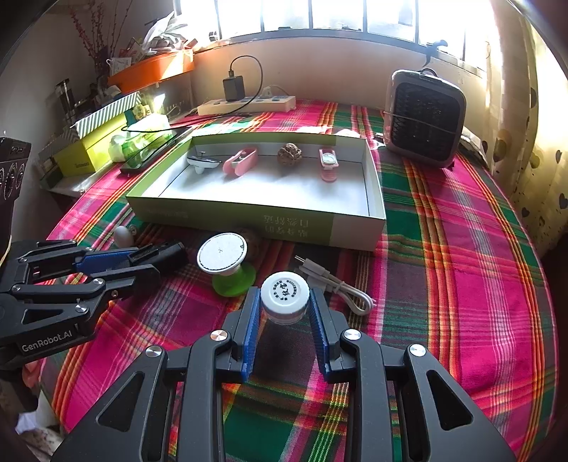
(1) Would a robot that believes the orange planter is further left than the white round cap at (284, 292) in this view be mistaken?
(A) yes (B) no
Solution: B
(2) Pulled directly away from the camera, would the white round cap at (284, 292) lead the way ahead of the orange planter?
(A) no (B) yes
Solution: A
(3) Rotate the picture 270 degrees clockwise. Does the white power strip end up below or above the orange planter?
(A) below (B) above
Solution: B
